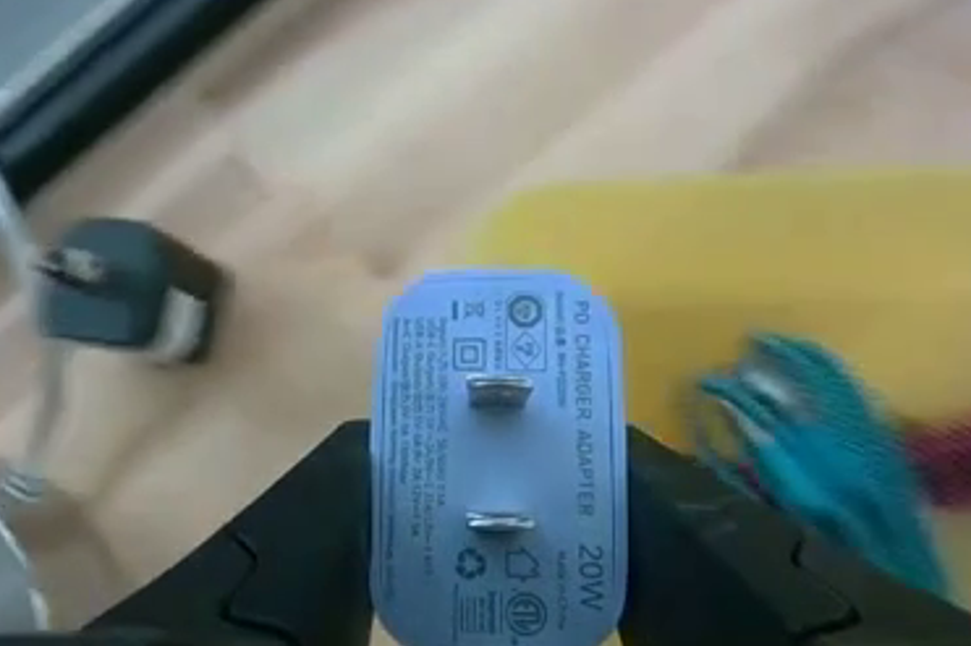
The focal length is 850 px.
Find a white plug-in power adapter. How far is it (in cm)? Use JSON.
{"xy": [498, 472], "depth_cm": 9.1}
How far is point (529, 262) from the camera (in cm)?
22.3
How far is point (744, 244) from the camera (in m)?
0.214
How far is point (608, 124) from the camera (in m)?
0.230
